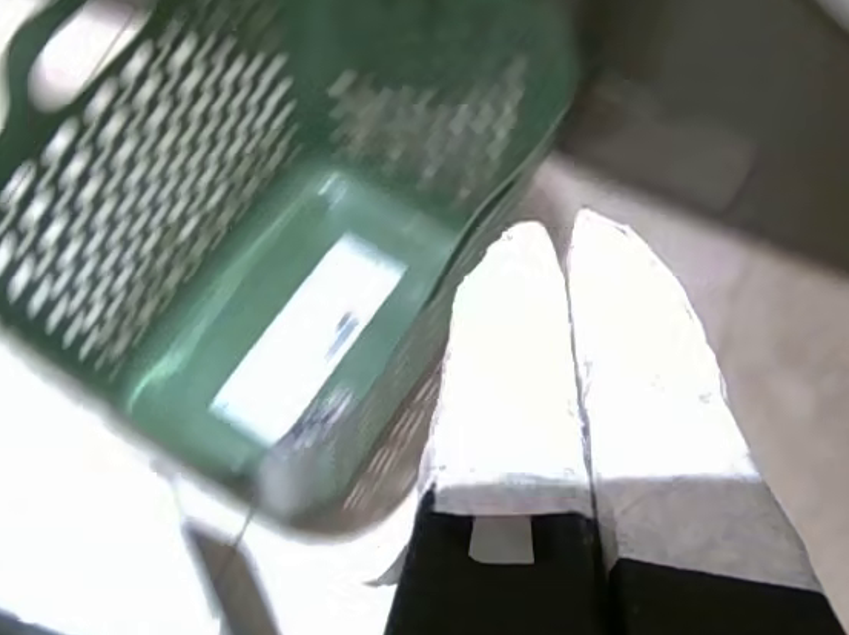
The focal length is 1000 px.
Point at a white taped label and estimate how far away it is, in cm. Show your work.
Location: (295, 355)
Opposite edges: (240, 428), (375, 249)
Apparent span = √((375 − 240)² + (428 − 249)²) = 224 px
Physical span ≈ 20.7 cm
Distance from the camera = focal length × physical span ÷ apparent span = 1000 × 20.7 ÷ 224 = 92.4 cm
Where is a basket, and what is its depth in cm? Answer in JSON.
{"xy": [220, 229], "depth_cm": 89.4}
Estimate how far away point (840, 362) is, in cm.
94.4
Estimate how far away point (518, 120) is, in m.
0.79
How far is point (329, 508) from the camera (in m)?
0.82
